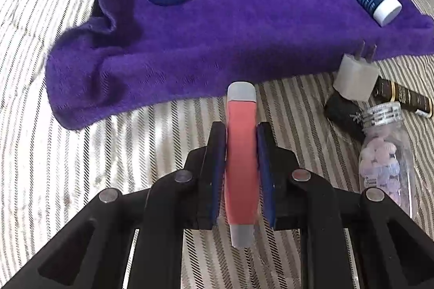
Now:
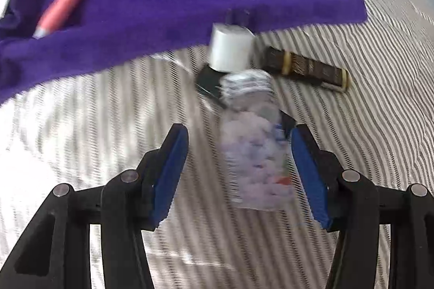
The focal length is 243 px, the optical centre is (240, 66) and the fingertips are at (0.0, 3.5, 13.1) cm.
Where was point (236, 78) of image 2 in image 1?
[378, 109]
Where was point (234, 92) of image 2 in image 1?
[380, 122]
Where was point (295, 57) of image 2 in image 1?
[398, 87]
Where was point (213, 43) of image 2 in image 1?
[345, 73]
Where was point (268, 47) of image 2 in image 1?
[377, 77]
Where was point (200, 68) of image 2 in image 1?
[327, 95]
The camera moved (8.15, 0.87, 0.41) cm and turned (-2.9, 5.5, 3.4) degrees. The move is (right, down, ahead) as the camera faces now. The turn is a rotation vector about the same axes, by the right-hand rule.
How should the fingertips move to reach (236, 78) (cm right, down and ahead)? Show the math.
Same point in image 1: (378, 109)
Lens distortion: too large to triangulate
Depth by eye ≈ 14.2 cm
Right of the camera = (x - centre x) · depth / focal length = (236 - 240) · 14.2 / 243 = -0.2 cm
Down from the camera = (y - centre y) · depth / focal length = (78 - 66) · 14.2 / 243 = 0.7 cm
From the fingertips = (right, down, depth) - fingertips = (-0.2, 0.7, 14.2) - (0.0, 3.5, 13.1) = (-0.2, -2.8, 1.1) cm
Between the fingers? no
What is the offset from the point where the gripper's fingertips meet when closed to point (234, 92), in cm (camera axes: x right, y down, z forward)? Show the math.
Same point in image 1: (380, 122)
Lens distortion: too large to triangulate
Depth by eye ≈ 13.9 cm
Right of the camera = (x - centre x) · depth / focal length = (234 - 240) · 13.9 / 243 = -0.3 cm
Down from the camera = (y - centre y) · depth / focal length = (92 - 66) · 13.9 / 243 = 1.5 cm
From the fingertips = (right, down, depth) - fingertips = (-0.3, 1.5, 13.9) - (0.0, 3.5, 13.1) = (-0.3, -2.0, 0.8) cm
Between the fingers? maybe
